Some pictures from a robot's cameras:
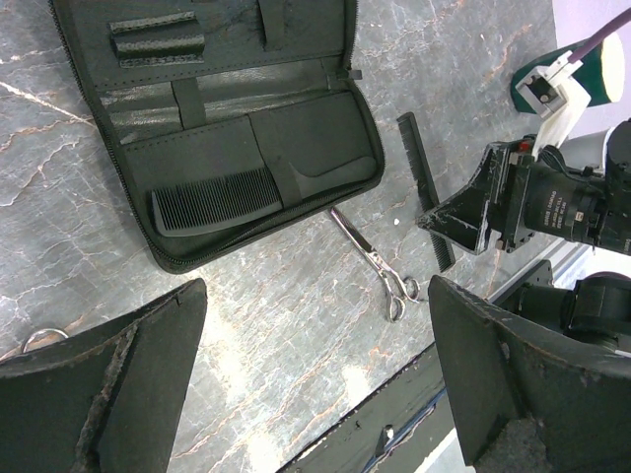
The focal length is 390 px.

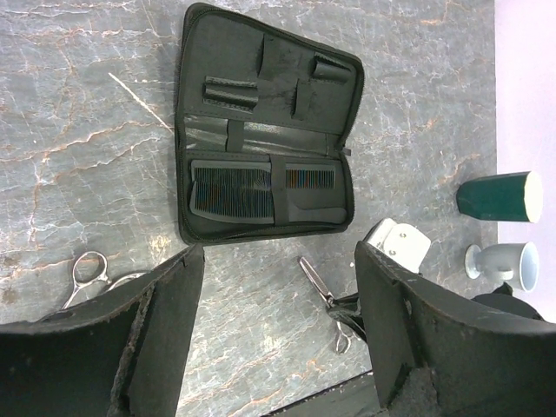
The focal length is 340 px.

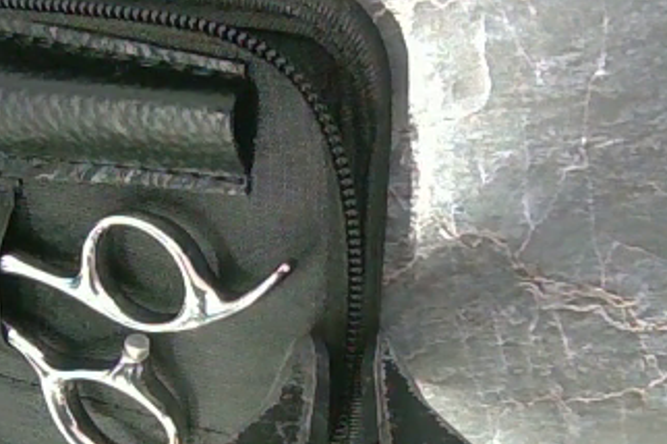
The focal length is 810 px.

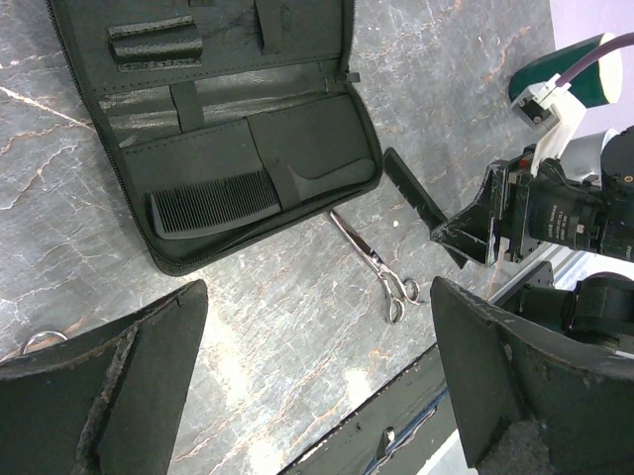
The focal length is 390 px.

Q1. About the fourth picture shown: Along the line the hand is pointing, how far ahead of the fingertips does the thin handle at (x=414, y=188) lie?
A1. 22.6 cm.

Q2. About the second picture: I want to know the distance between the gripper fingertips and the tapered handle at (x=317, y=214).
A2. 25.3 cm.

